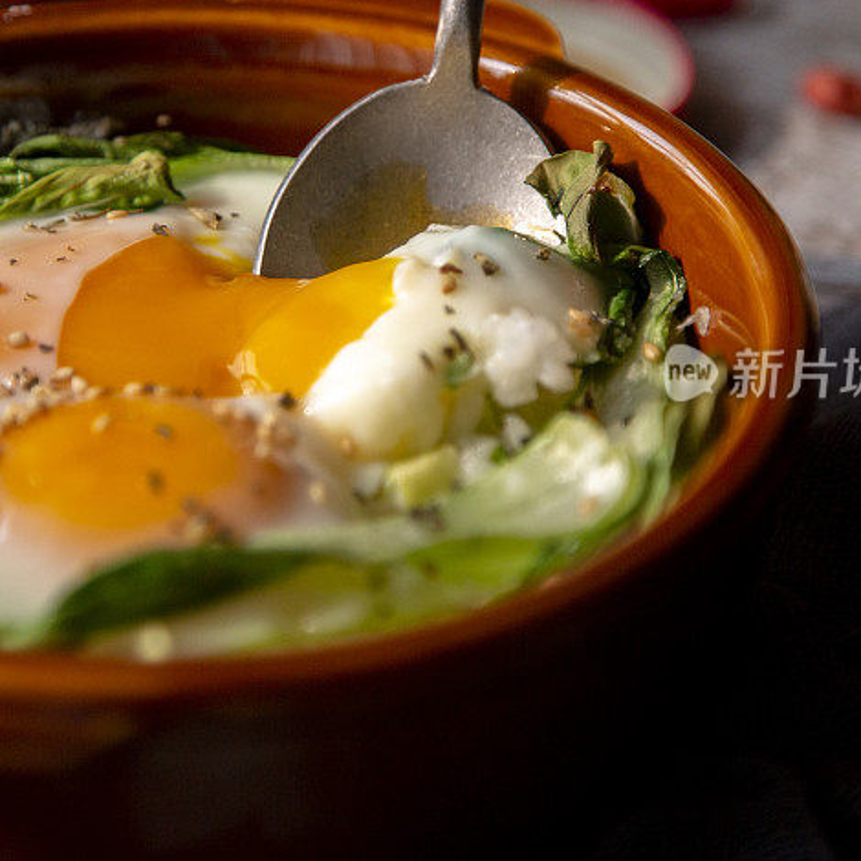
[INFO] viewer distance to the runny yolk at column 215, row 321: 27.7 cm.
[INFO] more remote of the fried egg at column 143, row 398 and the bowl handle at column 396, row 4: The bowl handle.
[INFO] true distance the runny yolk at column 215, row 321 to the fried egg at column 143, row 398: 2.2 cm.
